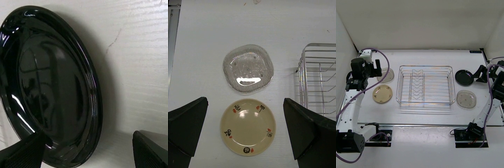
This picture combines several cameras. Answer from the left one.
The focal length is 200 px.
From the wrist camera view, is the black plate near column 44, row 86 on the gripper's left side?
yes

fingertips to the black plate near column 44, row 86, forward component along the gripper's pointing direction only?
approximately 5.6 cm

